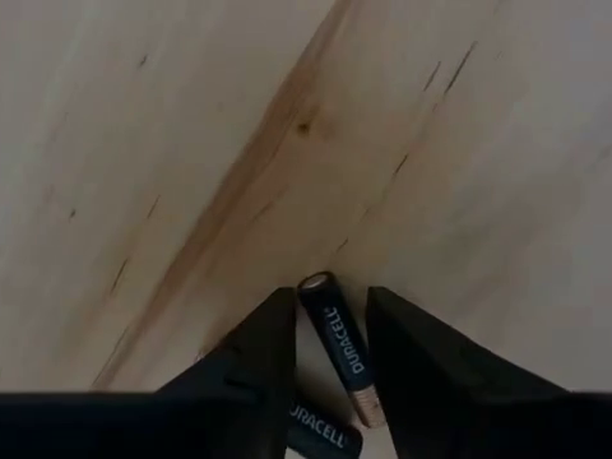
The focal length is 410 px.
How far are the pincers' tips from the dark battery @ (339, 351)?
roughly 14 millimeters

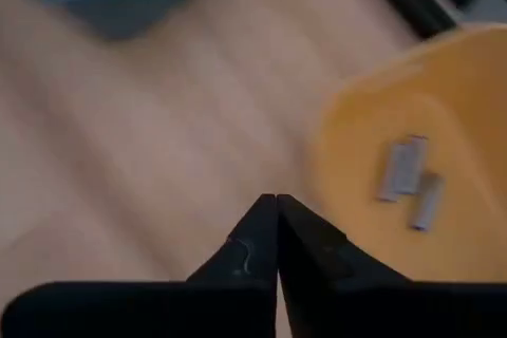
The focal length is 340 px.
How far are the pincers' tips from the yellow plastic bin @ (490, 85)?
roughly 182 millimeters

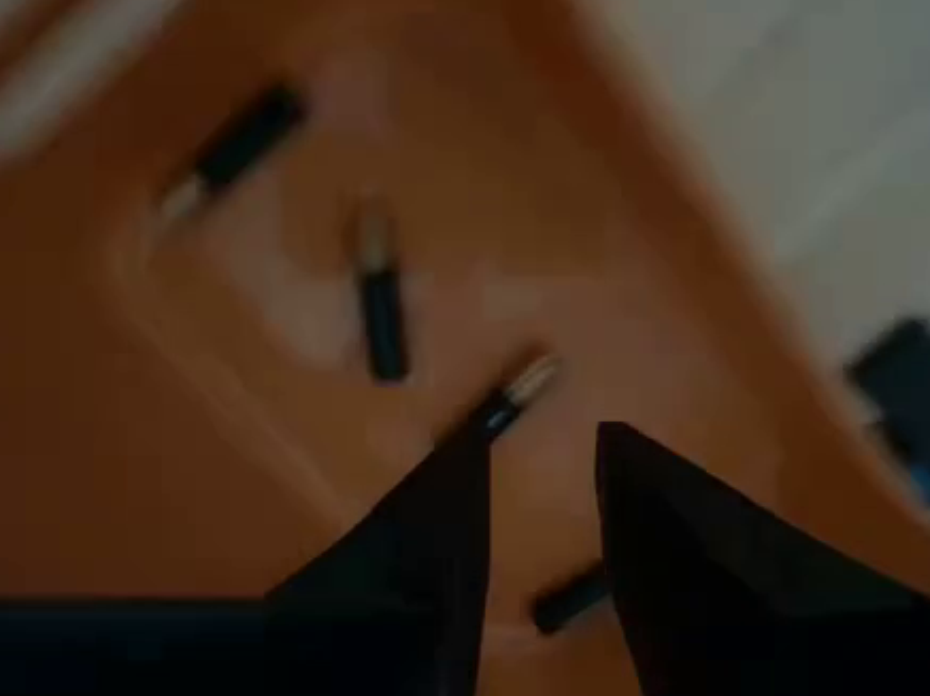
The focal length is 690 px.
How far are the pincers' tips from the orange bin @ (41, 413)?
roughly 108 millimeters

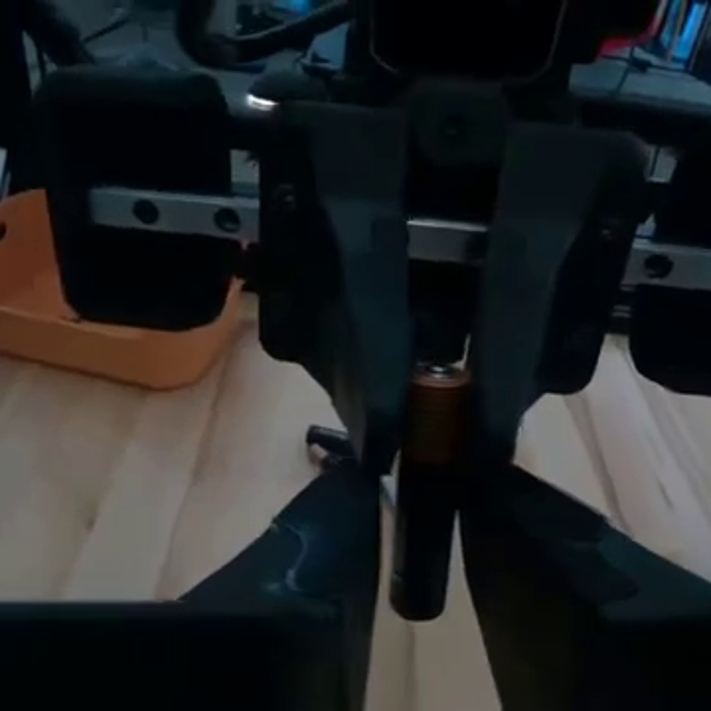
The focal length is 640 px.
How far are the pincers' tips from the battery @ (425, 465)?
roughly 12 millimeters

